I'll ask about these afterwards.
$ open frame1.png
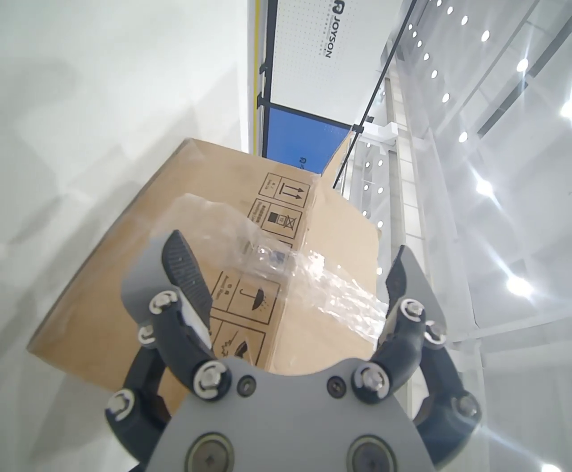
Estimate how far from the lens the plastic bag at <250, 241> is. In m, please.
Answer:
0.19
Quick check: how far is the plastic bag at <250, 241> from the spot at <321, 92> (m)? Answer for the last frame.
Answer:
2.35
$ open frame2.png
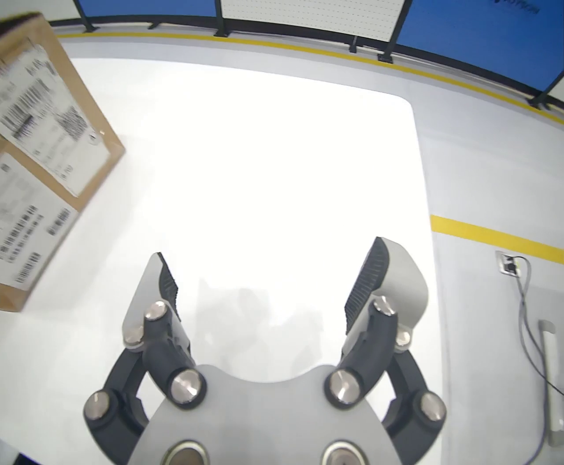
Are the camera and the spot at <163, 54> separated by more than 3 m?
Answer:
no
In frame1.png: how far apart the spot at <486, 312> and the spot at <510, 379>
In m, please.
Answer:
1.32
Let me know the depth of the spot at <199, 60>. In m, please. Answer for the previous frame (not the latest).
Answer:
0.22
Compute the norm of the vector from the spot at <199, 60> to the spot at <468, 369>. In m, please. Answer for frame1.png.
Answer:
6.52
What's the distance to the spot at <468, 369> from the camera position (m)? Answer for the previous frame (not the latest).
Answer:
4.35
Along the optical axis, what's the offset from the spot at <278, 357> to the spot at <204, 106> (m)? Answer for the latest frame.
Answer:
0.15
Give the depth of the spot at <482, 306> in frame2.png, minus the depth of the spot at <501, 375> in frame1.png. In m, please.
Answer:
-2.80
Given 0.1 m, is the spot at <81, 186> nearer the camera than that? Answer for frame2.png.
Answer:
no
